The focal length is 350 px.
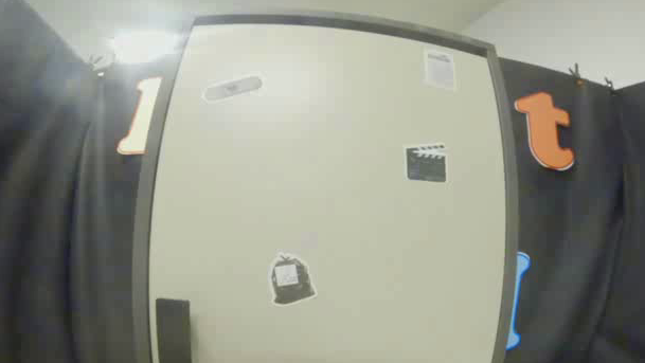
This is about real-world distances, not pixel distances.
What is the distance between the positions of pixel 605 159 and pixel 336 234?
87.7 cm

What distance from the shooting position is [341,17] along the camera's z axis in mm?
337

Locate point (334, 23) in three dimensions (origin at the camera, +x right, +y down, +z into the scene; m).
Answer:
(0.011, -0.198, 0.339)

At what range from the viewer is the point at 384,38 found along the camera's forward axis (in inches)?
13.40

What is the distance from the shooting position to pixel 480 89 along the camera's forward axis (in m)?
0.339

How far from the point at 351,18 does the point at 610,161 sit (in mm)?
845

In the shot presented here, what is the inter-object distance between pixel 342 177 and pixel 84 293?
800 mm

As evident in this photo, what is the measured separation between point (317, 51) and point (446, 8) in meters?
1.681

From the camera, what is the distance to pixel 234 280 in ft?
0.888

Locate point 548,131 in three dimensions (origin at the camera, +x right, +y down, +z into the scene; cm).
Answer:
(55.4, -17.6, 73.6)

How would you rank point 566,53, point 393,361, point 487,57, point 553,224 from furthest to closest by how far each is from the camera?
point 566,53
point 553,224
point 487,57
point 393,361

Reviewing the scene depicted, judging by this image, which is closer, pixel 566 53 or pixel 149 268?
pixel 149 268

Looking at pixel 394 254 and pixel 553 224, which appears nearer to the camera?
pixel 394 254

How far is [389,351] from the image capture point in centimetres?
26.7

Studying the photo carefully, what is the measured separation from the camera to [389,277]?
11.19 inches

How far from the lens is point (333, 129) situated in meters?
0.311

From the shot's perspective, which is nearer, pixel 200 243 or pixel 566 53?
pixel 200 243

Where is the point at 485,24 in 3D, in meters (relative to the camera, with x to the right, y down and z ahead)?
(0.803, -0.980, 1.478)

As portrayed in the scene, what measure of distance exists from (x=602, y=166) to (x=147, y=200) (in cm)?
99.7

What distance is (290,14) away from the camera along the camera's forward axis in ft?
1.102

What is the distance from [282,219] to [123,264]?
2.207ft

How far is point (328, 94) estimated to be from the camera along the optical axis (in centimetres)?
31.9

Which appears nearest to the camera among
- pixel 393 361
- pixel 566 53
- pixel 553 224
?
pixel 393 361
